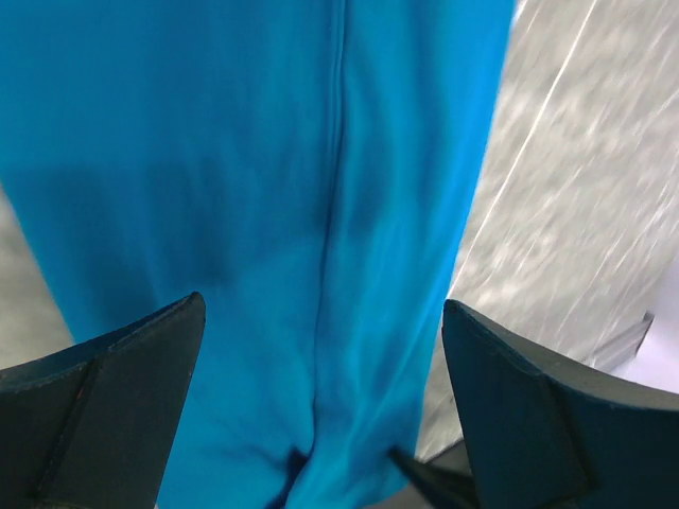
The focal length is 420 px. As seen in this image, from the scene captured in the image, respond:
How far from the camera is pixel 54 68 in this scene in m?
0.114

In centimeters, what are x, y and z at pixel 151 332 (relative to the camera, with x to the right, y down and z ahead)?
(-4.9, 2.0, 10.8)

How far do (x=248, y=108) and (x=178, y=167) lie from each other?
0.106ft

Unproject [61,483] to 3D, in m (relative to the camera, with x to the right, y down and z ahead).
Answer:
(-0.050, 0.041, 0.075)

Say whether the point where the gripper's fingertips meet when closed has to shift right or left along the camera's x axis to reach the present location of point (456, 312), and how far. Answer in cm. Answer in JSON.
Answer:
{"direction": "right", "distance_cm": 4.3}

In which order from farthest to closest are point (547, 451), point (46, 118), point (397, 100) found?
point (397, 100), point (46, 118), point (547, 451)

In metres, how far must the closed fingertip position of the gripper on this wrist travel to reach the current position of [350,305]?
0.076

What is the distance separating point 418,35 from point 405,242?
9.9 cm

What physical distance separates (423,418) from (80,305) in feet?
0.917

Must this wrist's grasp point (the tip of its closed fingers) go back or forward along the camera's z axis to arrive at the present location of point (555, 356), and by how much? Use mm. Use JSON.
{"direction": "back", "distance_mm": 57}

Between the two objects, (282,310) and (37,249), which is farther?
(282,310)

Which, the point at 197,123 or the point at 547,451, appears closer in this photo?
the point at 547,451

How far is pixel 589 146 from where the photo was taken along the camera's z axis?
30.1 cm

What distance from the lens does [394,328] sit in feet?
0.830

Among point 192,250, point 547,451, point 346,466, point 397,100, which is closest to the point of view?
point 547,451

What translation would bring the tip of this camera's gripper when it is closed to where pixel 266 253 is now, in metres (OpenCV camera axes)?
(-0.025, -0.019, 0.031)

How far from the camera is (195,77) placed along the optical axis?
135mm

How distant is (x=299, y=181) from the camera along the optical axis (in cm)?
17.3

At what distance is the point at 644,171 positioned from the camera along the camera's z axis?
374 millimetres

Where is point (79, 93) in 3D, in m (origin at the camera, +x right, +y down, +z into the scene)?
(-0.075, -0.048, 0.119)

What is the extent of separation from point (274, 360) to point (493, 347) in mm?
136

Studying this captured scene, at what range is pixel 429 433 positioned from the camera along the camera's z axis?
0.360m

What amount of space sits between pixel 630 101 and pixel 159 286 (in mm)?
346

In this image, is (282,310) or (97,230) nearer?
(97,230)

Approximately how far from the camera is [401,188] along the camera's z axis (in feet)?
0.679

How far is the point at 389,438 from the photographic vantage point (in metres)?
0.300

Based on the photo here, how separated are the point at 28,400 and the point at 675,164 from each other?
0.532m
